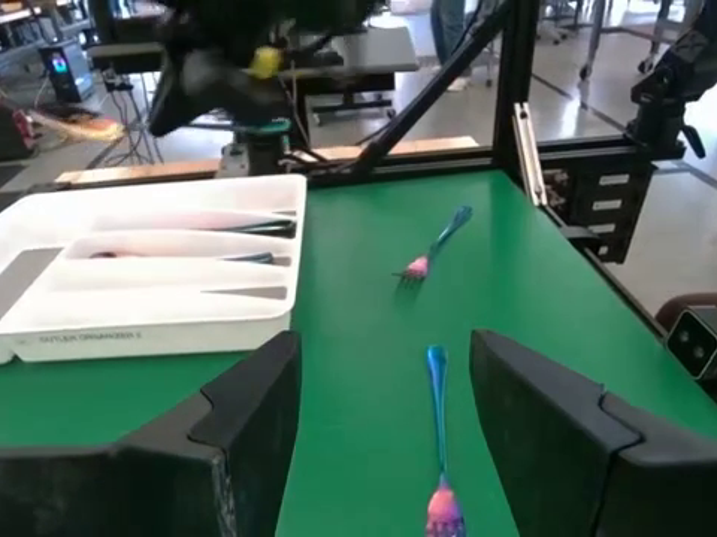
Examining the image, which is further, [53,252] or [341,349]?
[53,252]

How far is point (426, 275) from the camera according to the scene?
0.531 m

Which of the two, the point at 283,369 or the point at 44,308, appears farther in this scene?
the point at 44,308

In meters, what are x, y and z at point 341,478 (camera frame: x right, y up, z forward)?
(-0.012, -0.146, 0.334)

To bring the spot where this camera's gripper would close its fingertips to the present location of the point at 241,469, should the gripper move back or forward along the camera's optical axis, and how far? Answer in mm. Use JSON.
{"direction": "back", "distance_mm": 47}

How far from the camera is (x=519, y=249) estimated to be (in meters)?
0.565

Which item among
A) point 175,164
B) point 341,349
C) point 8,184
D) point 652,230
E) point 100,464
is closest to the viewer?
point 100,464

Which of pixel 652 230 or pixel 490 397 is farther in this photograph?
pixel 652 230

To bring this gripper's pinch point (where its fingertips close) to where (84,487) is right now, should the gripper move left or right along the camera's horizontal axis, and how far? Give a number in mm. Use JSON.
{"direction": "left", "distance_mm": 28}

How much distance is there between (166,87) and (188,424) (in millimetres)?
354

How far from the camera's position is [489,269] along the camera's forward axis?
21.10 inches

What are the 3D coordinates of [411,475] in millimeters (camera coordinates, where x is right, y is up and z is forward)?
(37, -143, 334)

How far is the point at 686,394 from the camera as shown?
1.237 ft

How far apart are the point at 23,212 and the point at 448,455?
607 mm

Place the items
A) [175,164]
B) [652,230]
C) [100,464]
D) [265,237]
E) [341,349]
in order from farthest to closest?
[652,230] → [175,164] → [265,237] → [341,349] → [100,464]

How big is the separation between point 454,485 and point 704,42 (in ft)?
2.267

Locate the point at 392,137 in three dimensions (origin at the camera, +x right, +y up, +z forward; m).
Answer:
(0.049, 0.194, 0.723)

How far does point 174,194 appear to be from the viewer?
640 mm

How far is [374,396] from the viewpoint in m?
0.394

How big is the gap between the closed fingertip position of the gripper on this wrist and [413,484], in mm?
255

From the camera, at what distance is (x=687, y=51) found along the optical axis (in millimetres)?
676

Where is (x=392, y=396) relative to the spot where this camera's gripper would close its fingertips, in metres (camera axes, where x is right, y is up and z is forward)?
(0.020, -0.084, 0.284)

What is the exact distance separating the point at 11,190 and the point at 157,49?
2475mm

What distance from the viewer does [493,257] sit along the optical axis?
1.823 feet

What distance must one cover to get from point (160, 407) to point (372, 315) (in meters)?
0.209

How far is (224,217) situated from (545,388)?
1.894 ft

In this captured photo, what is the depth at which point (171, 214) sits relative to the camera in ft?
2.001
